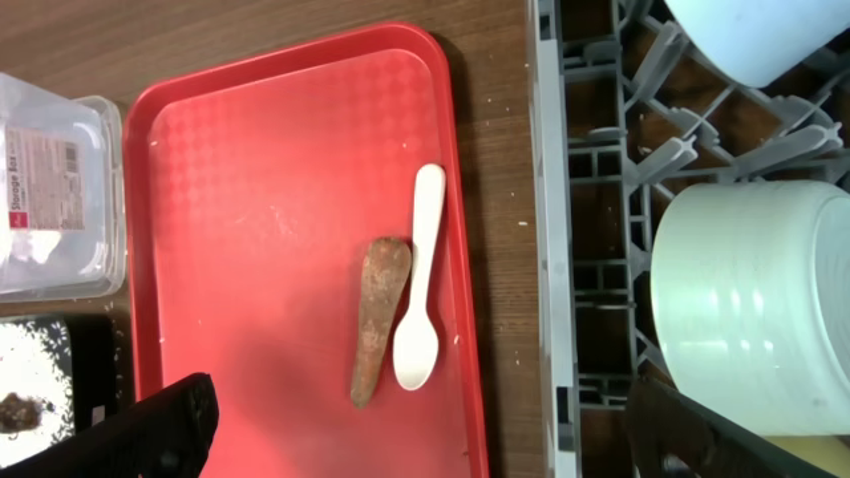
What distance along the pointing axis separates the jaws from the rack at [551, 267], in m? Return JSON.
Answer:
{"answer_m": 0.101}
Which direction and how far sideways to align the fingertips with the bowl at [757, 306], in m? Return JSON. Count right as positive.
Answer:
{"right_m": 0.120}
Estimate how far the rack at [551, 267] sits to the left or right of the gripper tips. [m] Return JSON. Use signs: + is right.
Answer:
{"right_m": 0.059}
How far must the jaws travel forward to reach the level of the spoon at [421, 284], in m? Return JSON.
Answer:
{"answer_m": 0.189}
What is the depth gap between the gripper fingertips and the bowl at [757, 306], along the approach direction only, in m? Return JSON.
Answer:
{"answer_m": 0.058}
